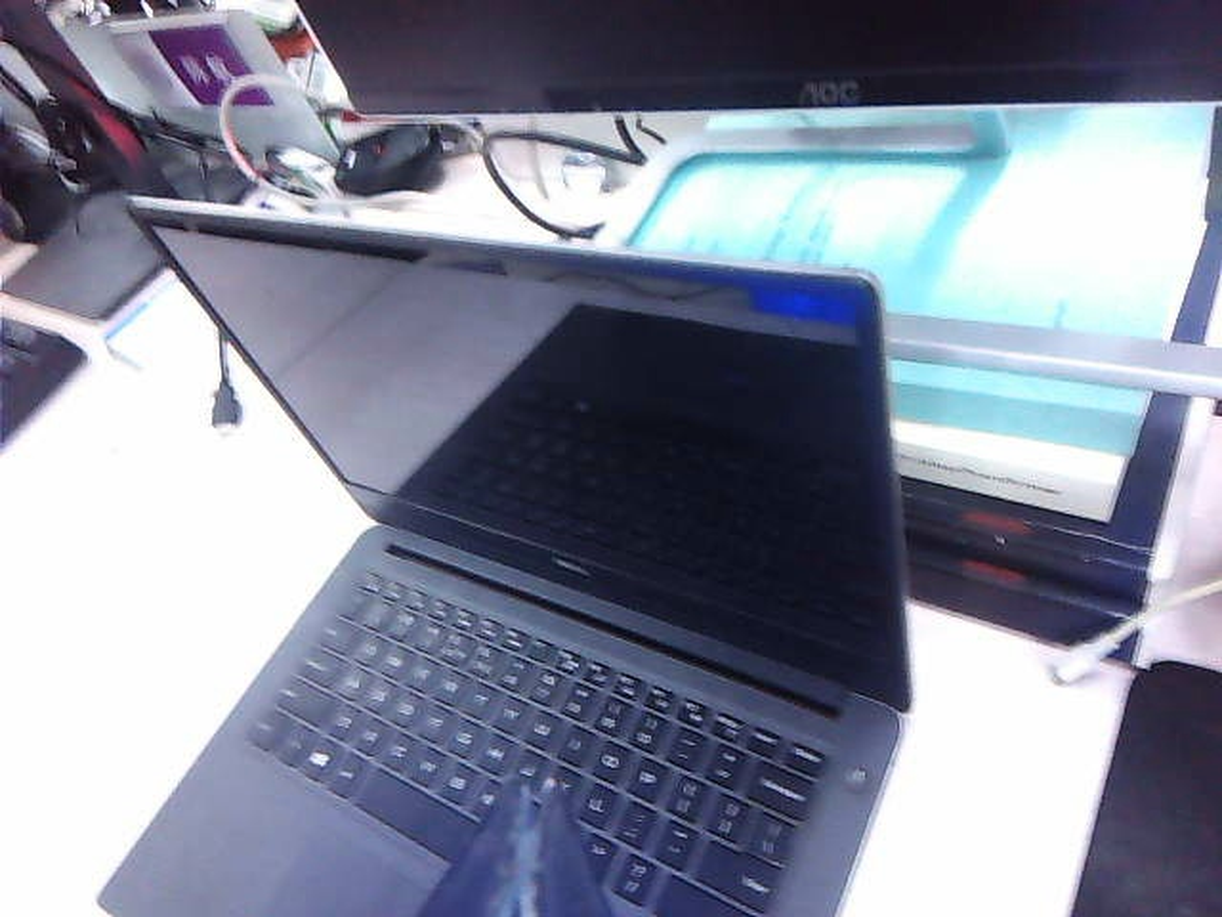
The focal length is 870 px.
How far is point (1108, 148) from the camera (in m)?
0.392
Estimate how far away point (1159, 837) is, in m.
0.311
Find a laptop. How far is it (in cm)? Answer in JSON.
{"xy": [617, 591], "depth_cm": 41.4}
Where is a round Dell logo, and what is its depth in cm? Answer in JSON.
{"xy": [821, 94], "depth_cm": 33.3}
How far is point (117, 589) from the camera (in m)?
0.570
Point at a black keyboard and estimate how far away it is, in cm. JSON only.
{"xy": [422, 702], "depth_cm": 42.8}
